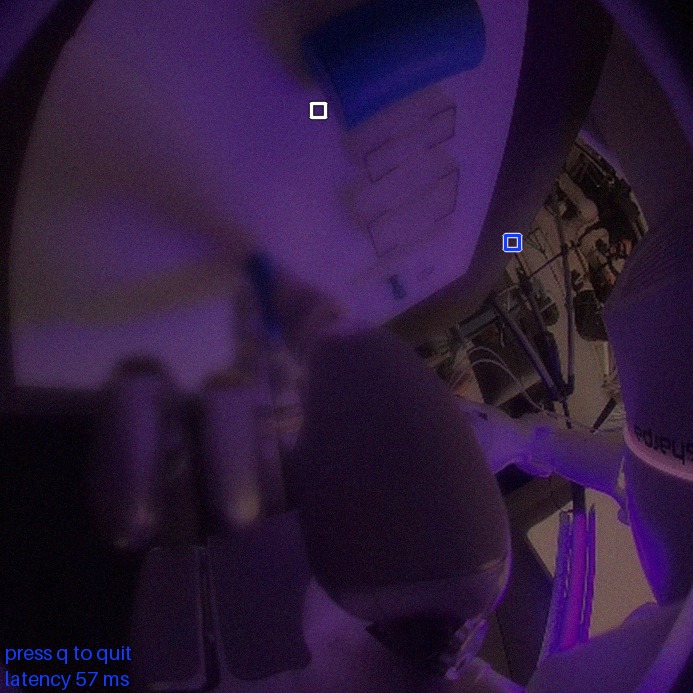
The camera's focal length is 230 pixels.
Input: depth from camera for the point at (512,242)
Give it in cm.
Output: about 32.1cm
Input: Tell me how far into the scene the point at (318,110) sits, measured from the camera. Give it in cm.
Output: about 8.4cm
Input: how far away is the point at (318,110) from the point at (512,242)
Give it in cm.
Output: about 37.5cm
